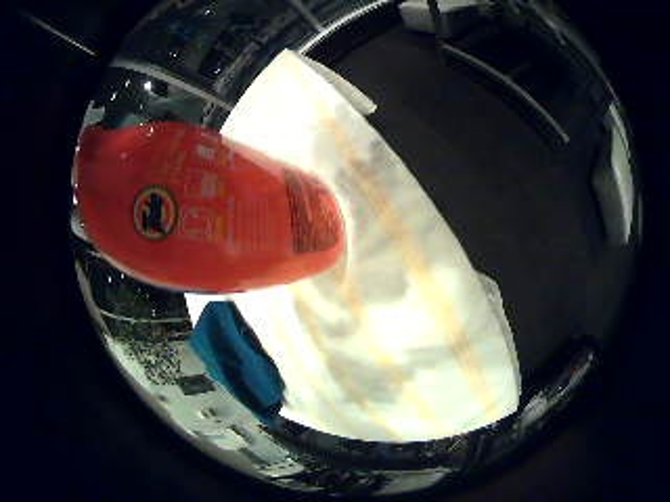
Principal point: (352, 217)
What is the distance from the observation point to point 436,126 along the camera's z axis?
0.715 m

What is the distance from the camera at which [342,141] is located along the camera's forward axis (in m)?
0.161

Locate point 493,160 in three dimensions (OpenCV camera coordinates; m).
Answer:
(0.633, -0.221, 0.572)

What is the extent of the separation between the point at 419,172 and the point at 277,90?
26.17 inches

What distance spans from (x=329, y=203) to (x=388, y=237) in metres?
0.057

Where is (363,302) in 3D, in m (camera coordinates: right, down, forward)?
(0.005, 0.082, 0.123)

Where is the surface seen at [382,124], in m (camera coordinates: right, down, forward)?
(0.144, -0.482, 0.851)

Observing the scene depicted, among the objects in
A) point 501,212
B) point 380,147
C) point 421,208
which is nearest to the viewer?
point 421,208

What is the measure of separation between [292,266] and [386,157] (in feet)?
0.368

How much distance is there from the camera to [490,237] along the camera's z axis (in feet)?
1.775

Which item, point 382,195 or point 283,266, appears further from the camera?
point 382,195

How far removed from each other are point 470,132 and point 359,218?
0.836m

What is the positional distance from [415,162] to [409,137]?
15.2cm

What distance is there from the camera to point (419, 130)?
75.4 centimetres

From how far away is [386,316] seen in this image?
0.369ft

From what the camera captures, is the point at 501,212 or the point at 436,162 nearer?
the point at 501,212

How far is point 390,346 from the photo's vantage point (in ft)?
0.344

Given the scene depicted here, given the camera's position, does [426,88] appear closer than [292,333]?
No

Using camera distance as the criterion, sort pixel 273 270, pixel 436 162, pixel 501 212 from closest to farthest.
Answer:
1. pixel 273 270
2. pixel 501 212
3. pixel 436 162

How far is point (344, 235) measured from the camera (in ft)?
0.453

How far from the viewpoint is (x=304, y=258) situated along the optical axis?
92mm

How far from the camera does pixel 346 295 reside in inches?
5.15

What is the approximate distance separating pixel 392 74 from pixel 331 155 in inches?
45.86
